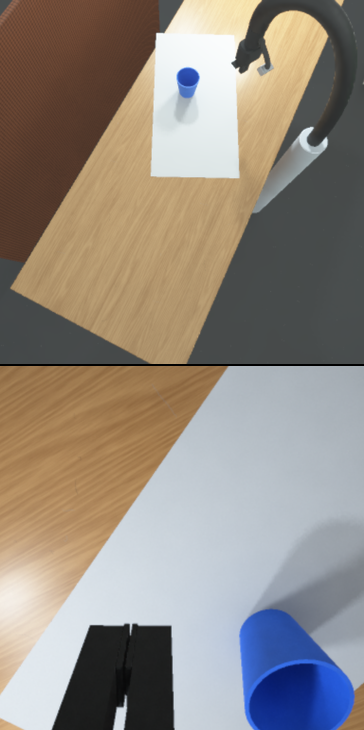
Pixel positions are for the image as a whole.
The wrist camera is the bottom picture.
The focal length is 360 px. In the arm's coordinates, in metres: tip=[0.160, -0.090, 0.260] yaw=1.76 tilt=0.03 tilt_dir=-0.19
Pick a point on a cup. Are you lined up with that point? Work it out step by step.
Cup: pixel (293, 688)
Where the gripper would land: (154, 503)
Gap right in the image ~ 0.116 m
Gap up in the image ~ -0.143 m
Image right, in the arm's axes = (cos(yaw), sin(yaw)) = (cos(1.76), sin(1.76)) = (-0.188, 0.982)
Image up, in the arm's axes = (-sin(yaw), cos(yaw)) = (-0.982, -0.188)
Move = gap right * image right + gap up * image up = 0.116 * (-0.188, 0.982) + (-0.143) * (-0.982, -0.188) = (0.119, 0.141) m
New position = tip + move = (0.160, -0.090) + (0.119, 0.141) = (0.279, 0.051) m
Length of the move = sqrt(0.119**2 + 0.141**2) = 0.185 m
Lined up (within 0.02 m)? 0.185 >= 0.02, so no
